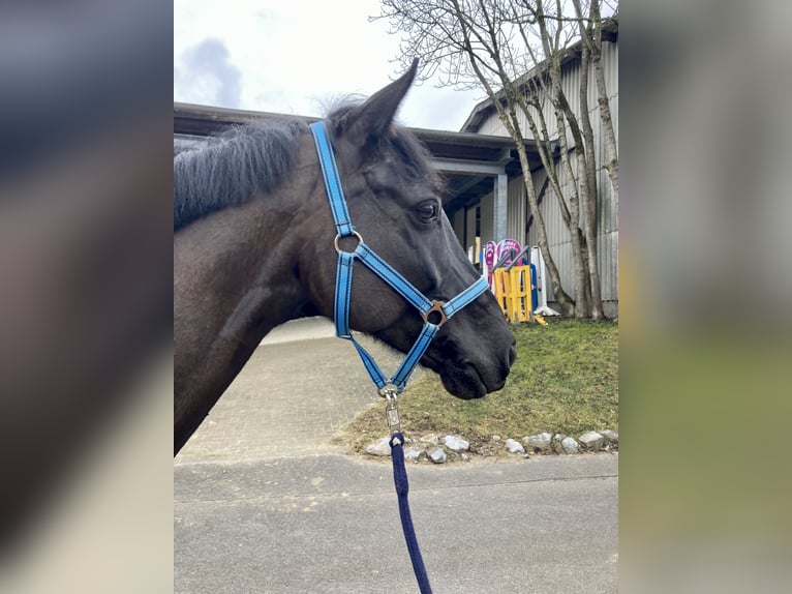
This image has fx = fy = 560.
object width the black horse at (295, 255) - 0.63 metres
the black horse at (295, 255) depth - 1.21 metres
